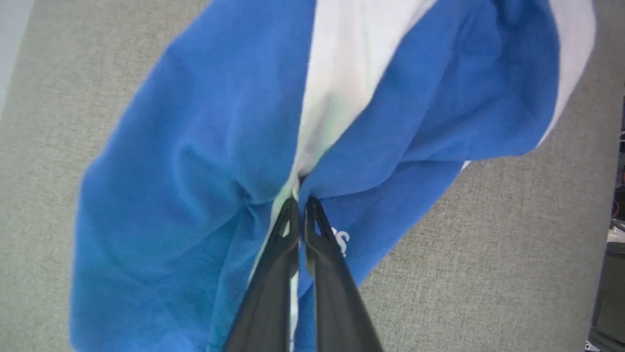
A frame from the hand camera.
viewer distance to the point at (526, 197): 0.133 metres
the point at (439, 267) range from camera: 0.129 metres
depth at the point at (578, 137): 0.137 metres
depth to the point at (571, 118): 0.137 metres
camera depth of the point at (447, 275): 0.129 metres
